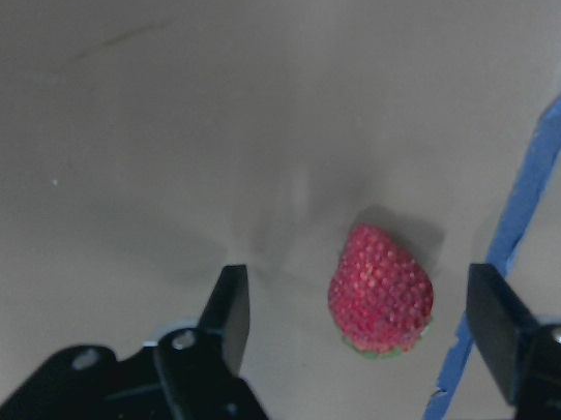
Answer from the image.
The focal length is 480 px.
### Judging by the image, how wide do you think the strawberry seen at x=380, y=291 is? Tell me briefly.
For the strawberry seen at x=380, y=291, the width is 3.0 centimetres.

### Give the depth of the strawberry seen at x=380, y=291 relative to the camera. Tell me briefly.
The depth of the strawberry seen at x=380, y=291 is 13.3 centimetres.

